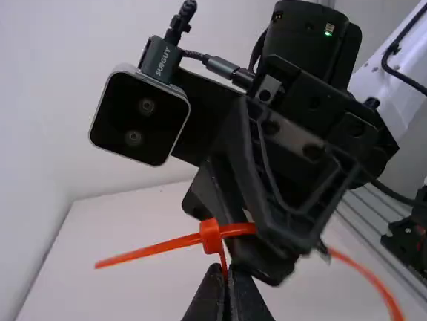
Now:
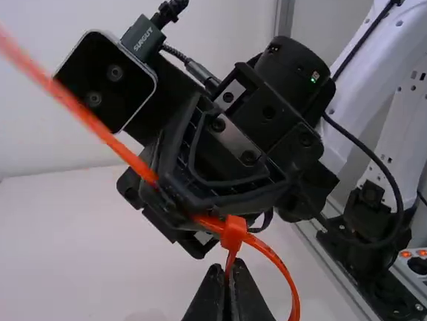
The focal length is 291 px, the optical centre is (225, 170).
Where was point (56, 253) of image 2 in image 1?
[127, 267]
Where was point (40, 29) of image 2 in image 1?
[102, 65]
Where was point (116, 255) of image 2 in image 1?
[180, 267]
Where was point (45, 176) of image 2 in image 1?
[108, 197]
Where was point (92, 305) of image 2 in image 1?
[164, 313]
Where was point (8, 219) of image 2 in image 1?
[82, 237]
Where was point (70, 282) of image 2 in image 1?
[142, 293]
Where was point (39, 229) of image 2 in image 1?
[109, 245]
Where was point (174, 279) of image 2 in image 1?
hidden
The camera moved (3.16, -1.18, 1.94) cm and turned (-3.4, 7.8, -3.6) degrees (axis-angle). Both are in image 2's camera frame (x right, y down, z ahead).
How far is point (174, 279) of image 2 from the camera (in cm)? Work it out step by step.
Same point in image 1: hidden, so can't triangulate
Depth: about 51.3 cm
